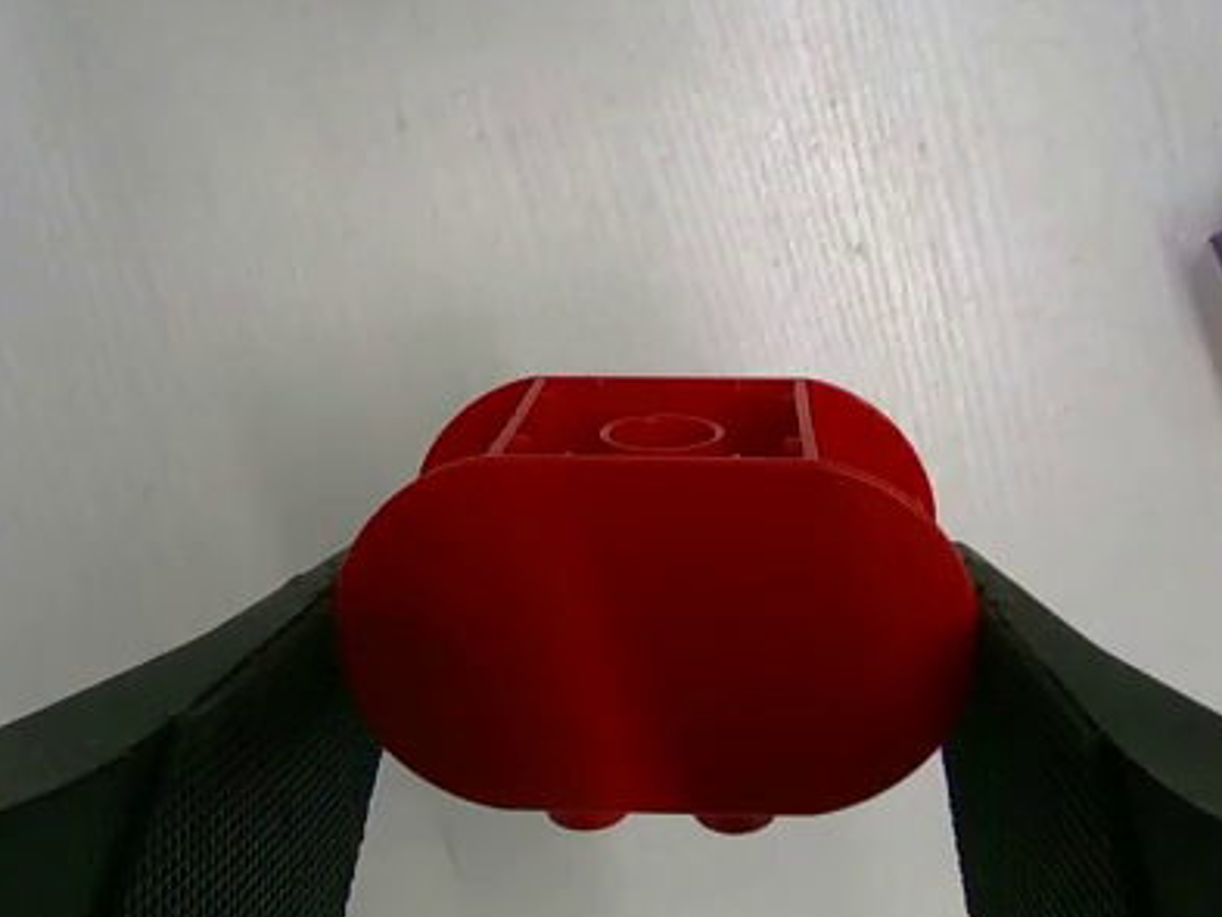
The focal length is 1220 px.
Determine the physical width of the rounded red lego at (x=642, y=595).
6.1 centimetres
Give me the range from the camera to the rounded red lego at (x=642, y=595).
11.5 centimetres
